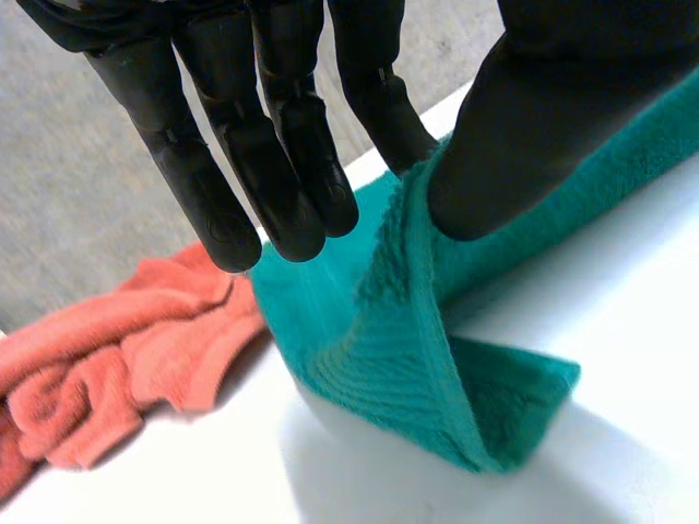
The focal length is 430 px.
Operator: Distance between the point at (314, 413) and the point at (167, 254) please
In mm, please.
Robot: 499 millimeters
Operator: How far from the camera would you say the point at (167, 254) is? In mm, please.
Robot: 626 millimeters
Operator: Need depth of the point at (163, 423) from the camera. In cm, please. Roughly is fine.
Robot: 26 centimeters
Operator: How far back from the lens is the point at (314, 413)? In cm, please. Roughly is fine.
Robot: 20 centimeters
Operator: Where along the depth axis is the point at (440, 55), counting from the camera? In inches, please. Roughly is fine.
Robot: 28 inches
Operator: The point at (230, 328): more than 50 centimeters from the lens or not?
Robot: nope
